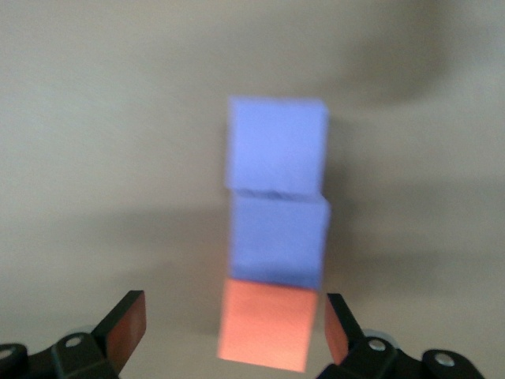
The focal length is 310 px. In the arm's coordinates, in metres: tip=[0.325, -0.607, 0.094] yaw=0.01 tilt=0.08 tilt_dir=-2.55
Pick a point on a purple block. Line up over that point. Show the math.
Purple block: pixel (278, 238)
Going straight down, the gripper lands at: (244, 274)
Error right in the image ≈ 0.023 m
Error up in the image ≈ 0.026 m
Image right, in the arm's axes = (cos(yaw), sin(yaw)) = (cos(0.01), sin(0.01)) = (1.000, 0.010)
Image up, in the arm's axes = (-sin(yaw), cos(yaw)) = (-0.010, 1.000)
Move = error right × image right + error up × image up = 0.023 × (1.000, 0.010) + 0.026 × (-0.010, 1.000) = (0.023, 0.026) m
Target = tip + move = (0.325, -0.607) + (0.023, 0.026) = (0.348, -0.581) m
Length of the move = √(0.023² + 0.026²) = 0.035 m
Lined up already (within 0.02 m)? 0.035 ≥ 0.02, so no
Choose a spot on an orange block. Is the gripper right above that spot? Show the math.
Orange block: pixel (267, 319)
Going straight down, the gripper lands at: (244, 274)
Error right in the image ≈ 0.015 m
Error up in the image ≈ -0.033 m
Image right, in the arm's axes = (cos(yaw), sin(yaw)) = (cos(0.01), sin(0.01)) = (1.000, 0.010)
Image up, in the arm's axes = (-sin(yaw), cos(yaw)) = (-0.010, 1.000)
Move = error right × image right + error up × image up = 0.015 × (1.000, 0.010) + (-0.033) × (-0.010, 1.000) = (0.015, -0.033) m
Target = tip + move = (0.325, -0.607) + (0.015, -0.033) = (0.340, -0.640) m
Length of the move = √(0.015² + (-0.033)²) = 0.036 m
Lined up (within 0.02 m)? 0.036 ≥ 0.02, so no
